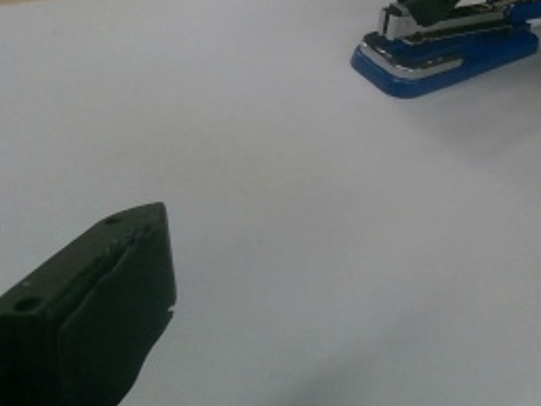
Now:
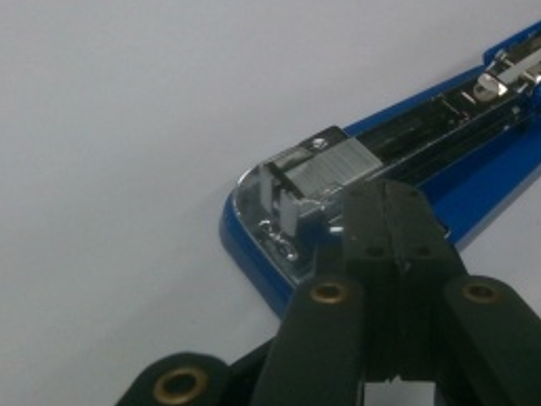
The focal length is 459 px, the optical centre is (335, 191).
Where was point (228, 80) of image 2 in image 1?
[348, 17]
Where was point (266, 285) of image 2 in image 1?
[374, 75]
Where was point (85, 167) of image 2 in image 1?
[282, 40]
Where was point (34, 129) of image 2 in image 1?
[255, 27]
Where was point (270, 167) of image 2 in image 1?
[382, 13]
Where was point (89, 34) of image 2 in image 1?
out of view
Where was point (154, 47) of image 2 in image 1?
[308, 3]
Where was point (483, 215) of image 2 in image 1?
[480, 64]
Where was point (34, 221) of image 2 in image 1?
[263, 54]
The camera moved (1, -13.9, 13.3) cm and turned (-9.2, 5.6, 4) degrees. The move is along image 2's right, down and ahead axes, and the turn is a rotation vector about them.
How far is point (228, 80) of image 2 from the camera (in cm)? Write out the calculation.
In image 1: (348, 17)
Lens distortion: small
Corrected for the turn = (348, 17) rotated by (9.2, -5.6, -4) degrees = (286, -73)
Disparity in y = -73 - 80 = -153 px
Pixels from centre = -73 - 191 = -264 px
Depth = (focal length * move down - pixels from centre * move ahead) / disparity = (459 * (-13.9) - (-264) * 13.3) / (-153) = (-6380.1 - (-3511.2)) / (-153) = -2868.9 / (-153) = 18.8 cm
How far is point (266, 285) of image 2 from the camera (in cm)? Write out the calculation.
In image 1: (374, 75)
Lens distortion: small
Corrected for the turn = (374, 75) rotated by (9.2, -5.6, -4) degrees = (319, -8)
Disparity in y = -8 - 285 = -293 px
Pixels from centre = -8 - 191 = -199 px
Depth = (focal length * move down - pixels from centre * move ahead) / disparity = (459 * (-13.9) - (-199) * 13.3) / (-293) = (-6380.1 - (-2646.7)) / (-293) = -3733.4 / (-293) = 12.7 cm
